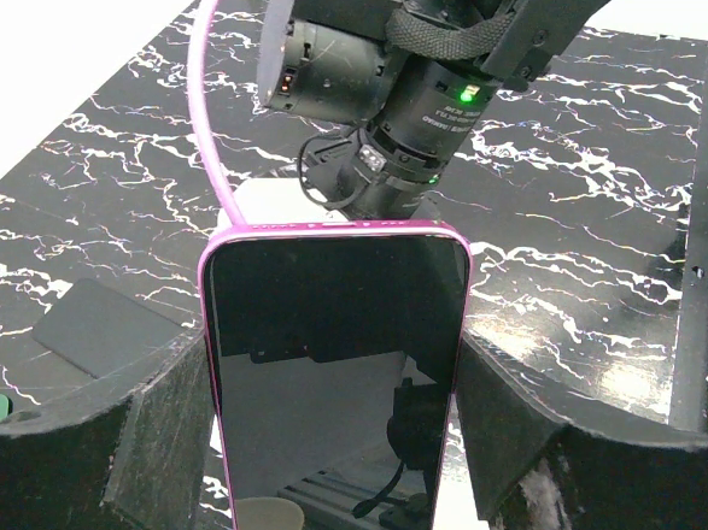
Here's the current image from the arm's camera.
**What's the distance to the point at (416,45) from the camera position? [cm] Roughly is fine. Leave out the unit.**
21

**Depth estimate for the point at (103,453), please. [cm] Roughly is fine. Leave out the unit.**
7

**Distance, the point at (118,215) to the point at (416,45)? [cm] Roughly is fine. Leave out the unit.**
39

